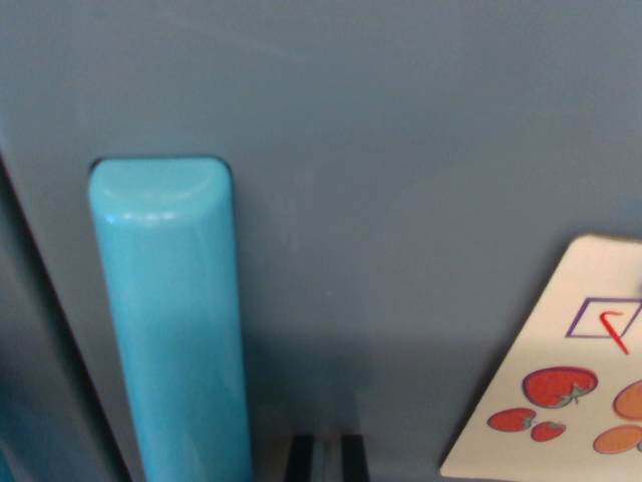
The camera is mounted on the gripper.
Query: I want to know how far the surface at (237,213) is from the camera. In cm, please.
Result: 10.2 centimetres
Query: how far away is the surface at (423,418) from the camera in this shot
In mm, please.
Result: 139 millimetres
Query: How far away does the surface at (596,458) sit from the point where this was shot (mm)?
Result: 152 millimetres
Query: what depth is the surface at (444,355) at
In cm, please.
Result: 12.6 centimetres
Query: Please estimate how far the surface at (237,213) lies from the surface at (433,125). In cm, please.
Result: 3.5 centimetres
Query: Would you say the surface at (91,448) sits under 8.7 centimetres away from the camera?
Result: No
